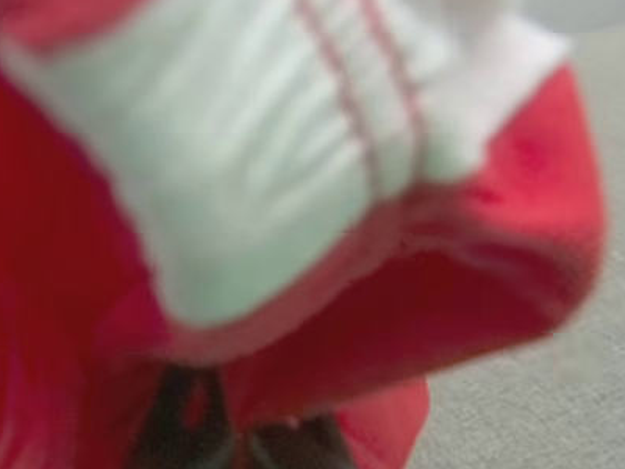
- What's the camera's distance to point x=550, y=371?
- around 27.2 centimetres
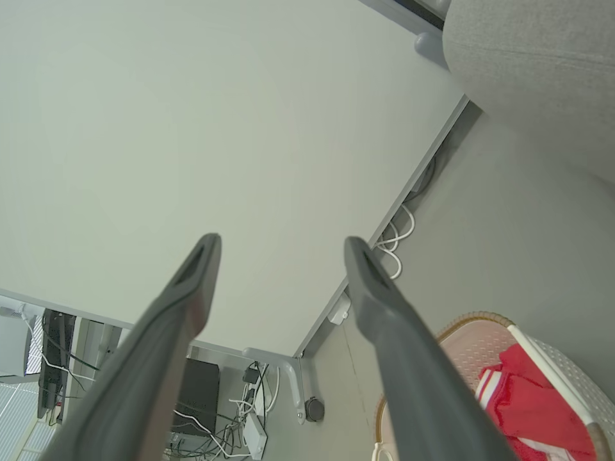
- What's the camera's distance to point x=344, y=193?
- around 77.0 centimetres
